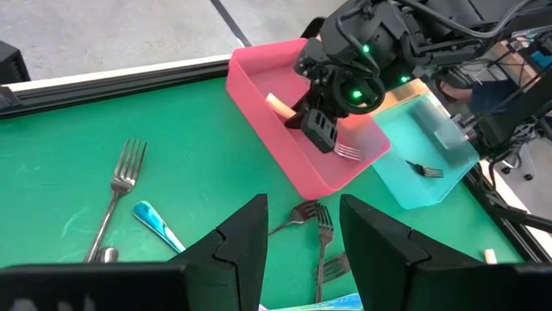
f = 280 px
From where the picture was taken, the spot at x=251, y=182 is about 40 cm away.
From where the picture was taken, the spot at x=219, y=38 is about 175 cm away.
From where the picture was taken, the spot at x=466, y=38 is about 28 cm away.
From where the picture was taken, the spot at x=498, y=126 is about 56 cm away.
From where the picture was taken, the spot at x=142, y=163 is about 34 cm away.
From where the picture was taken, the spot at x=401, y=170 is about 49 cm away.
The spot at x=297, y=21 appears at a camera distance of 226 cm.
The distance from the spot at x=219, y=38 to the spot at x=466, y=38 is 170 cm.
